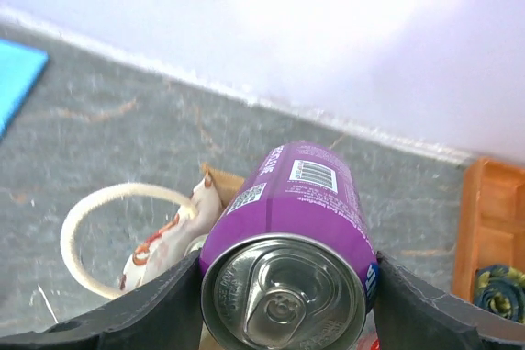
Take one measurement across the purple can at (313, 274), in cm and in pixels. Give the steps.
Real size ~ 5.9 cm
Endpoints: (223, 212), (366, 311)
Size in pixels = sqrt((366 - 223)**2 + (311 - 212)**2) = 174 px
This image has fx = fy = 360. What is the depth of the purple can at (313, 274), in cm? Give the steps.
Distance from the camera = focal length * real size / size in pixels = 360 * 5.9 / 174 = 12.2 cm
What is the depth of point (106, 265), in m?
0.486
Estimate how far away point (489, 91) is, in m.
0.459
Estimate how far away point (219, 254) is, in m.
0.115
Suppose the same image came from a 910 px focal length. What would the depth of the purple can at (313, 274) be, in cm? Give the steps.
Distance from the camera = focal length * real size / size in pixels = 910 * 5.9 / 174 = 30.9 cm
